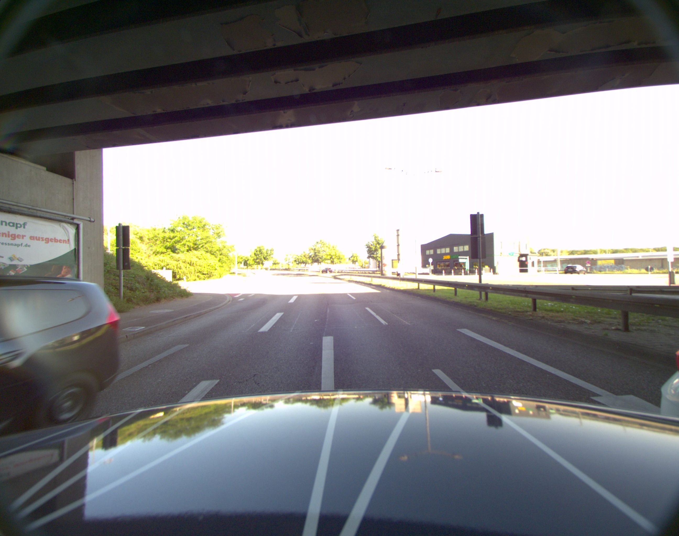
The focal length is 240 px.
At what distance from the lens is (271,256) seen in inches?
2189

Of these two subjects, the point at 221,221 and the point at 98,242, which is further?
the point at 221,221

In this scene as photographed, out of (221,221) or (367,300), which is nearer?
(367,300)

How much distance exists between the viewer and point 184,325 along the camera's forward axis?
27.1 feet

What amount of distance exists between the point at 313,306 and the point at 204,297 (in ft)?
32.0

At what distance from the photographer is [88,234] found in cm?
798

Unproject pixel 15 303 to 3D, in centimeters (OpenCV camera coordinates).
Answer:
(-301, 30, 220)

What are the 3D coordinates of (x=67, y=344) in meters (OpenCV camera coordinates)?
(-2.82, 0.76, 2.46)

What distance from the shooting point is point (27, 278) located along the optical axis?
635 centimetres

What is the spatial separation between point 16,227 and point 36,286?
1.59 m

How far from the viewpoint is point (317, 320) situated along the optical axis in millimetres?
8032

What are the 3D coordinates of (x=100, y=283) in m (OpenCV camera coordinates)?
(-8.43, 0.45, 8.37)

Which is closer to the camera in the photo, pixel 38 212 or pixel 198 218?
pixel 38 212

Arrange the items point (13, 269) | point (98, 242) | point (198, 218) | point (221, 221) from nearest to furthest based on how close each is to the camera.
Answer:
point (13, 269), point (98, 242), point (198, 218), point (221, 221)

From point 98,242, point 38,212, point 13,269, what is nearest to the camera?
point 13,269

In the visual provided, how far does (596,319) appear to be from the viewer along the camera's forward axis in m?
6.30

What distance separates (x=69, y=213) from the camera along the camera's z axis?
747 centimetres

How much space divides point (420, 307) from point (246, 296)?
12488mm

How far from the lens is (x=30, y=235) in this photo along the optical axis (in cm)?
642

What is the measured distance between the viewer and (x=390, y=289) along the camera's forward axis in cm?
1709

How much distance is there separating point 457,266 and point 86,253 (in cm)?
5807

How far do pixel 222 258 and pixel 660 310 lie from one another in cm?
5989

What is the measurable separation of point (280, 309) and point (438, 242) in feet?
160
